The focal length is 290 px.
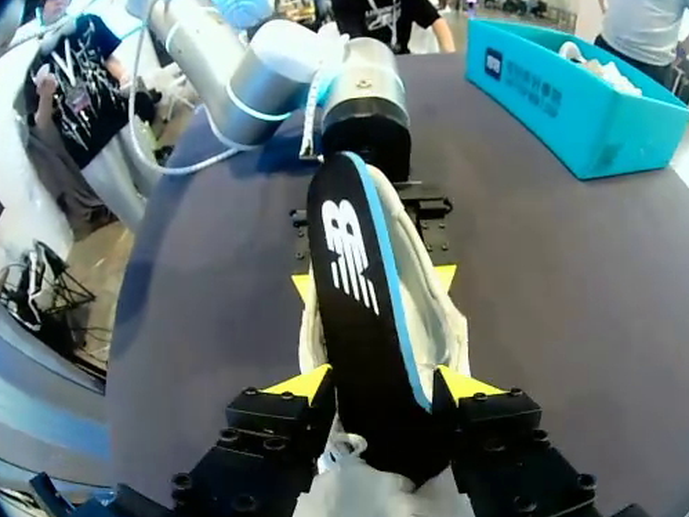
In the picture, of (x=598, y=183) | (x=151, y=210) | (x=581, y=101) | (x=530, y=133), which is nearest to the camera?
(x=581, y=101)

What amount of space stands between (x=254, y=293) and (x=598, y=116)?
432 mm

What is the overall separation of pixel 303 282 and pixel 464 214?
0.18m

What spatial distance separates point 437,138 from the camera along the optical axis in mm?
365

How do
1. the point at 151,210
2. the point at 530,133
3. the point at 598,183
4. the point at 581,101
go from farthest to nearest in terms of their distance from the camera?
the point at 151,210
the point at 530,133
the point at 598,183
the point at 581,101

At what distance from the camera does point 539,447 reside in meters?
0.06

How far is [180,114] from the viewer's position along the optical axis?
116.71 inches

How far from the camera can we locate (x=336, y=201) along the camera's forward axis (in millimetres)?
150

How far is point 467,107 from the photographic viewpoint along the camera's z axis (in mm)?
412

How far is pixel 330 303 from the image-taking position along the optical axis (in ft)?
0.49

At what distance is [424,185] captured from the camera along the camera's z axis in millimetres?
229

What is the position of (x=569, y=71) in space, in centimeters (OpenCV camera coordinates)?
(26.8, -23.9, 22.1)

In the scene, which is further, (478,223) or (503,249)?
(478,223)

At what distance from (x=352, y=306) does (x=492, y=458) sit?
9.3cm

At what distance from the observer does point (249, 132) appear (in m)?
0.33

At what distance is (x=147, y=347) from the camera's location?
26.1cm

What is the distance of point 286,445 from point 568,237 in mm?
311

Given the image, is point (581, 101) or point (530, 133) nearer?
point (581, 101)

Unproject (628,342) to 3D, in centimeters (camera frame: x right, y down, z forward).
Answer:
(25.6, 7.8, 16.0)

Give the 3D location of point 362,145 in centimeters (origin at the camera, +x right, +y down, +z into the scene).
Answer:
(1.1, -8.2, 20.0)

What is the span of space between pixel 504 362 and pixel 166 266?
0.39 metres

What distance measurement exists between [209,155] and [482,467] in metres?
0.55
